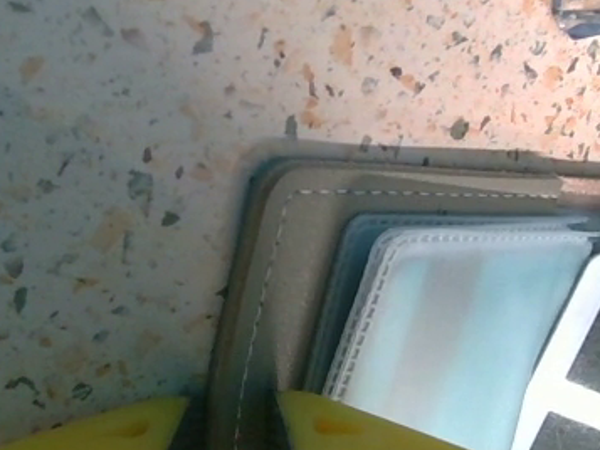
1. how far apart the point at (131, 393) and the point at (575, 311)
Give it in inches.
3.2 in
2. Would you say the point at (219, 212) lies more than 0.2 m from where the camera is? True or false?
False
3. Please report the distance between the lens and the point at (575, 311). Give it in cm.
12.4 cm
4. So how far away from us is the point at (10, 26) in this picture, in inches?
2.3 in
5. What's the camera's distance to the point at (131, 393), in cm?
8.4 cm
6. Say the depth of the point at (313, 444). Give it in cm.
7.4 cm
